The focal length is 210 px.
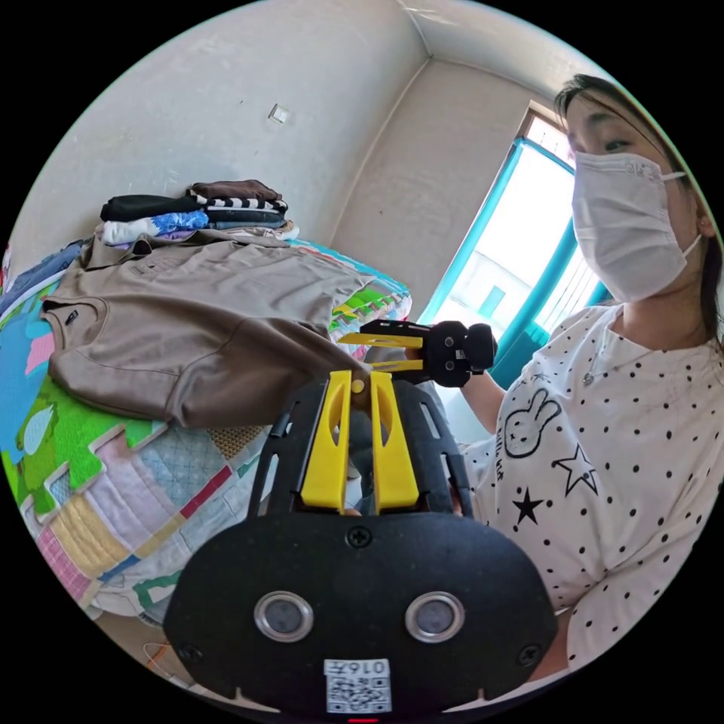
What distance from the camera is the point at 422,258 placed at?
1.511m

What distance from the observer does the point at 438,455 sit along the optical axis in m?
0.073

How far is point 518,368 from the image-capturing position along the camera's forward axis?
1572 mm

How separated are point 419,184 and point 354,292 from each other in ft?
4.982

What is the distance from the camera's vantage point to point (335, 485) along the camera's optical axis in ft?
0.210

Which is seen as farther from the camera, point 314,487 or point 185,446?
point 185,446

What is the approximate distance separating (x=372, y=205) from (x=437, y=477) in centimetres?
195.1

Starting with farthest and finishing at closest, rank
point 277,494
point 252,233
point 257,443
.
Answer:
point 252,233 > point 257,443 > point 277,494

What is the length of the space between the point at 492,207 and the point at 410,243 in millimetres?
749

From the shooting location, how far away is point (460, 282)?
1.679m

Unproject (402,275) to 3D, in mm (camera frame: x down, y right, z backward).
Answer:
(-764, 308, -1625)

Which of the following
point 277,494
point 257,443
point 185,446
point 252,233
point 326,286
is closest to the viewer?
point 277,494

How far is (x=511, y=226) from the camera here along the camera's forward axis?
4.091 feet

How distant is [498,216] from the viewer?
4.096 ft

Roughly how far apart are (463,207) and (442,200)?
169 mm

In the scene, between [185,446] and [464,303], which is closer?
[185,446]

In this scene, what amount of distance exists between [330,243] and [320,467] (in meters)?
2.010

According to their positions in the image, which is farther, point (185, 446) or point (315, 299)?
point (315, 299)

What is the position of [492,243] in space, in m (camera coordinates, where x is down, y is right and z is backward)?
(-1.041, 1.060, -1.403)

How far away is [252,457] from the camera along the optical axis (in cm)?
21.9

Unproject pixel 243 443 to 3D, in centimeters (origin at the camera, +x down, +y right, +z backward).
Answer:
(8.1, -13.2, -20.3)

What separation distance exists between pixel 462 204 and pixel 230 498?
6.408ft

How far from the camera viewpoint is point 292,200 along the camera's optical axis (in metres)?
1.047
